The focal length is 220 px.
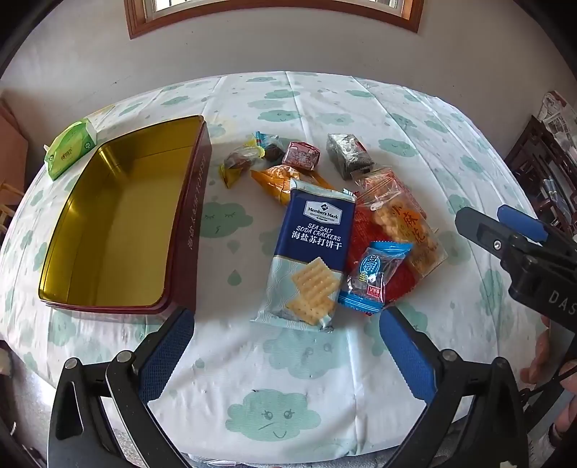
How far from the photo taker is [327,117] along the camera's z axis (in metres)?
0.323

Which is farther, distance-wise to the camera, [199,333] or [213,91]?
[213,91]

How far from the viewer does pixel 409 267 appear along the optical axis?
17.0 cm

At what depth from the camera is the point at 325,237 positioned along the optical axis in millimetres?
169

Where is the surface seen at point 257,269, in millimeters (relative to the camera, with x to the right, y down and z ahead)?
(-25, 21, 187)

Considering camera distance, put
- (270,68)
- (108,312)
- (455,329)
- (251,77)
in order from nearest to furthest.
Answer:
(108,312) < (455,329) < (251,77) < (270,68)

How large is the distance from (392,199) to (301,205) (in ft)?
0.282

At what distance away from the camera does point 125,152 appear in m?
0.243

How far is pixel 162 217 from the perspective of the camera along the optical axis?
0.214m

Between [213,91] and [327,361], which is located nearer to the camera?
[327,361]

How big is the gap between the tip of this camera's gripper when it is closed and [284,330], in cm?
4.3

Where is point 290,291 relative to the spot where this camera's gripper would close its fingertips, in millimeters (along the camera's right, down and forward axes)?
(3, -1, 26)

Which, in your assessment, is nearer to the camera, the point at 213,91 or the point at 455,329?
the point at 455,329

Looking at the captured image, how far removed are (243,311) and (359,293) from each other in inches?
3.52

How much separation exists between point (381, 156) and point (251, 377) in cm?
30.1

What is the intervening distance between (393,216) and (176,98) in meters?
0.521

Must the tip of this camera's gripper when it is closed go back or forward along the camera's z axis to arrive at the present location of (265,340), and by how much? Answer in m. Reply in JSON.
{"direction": "forward", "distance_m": 0.027}

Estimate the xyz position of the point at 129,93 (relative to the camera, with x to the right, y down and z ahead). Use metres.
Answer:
(-0.960, -0.921, 0.853)

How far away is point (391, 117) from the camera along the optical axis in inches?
13.64

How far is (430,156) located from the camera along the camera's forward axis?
287 millimetres

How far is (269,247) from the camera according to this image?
0.198 m

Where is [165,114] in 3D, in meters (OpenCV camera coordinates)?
(-0.250, -0.269, 0.349)

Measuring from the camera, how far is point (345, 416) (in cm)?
12.5

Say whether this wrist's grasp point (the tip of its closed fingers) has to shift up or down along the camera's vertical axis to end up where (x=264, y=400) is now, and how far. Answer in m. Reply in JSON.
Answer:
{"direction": "down", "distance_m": 0.079}

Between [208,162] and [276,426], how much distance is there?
0.932 ft

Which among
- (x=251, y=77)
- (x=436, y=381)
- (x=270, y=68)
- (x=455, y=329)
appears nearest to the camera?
(x=436, y=381)

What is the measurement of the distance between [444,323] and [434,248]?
2.82 inches
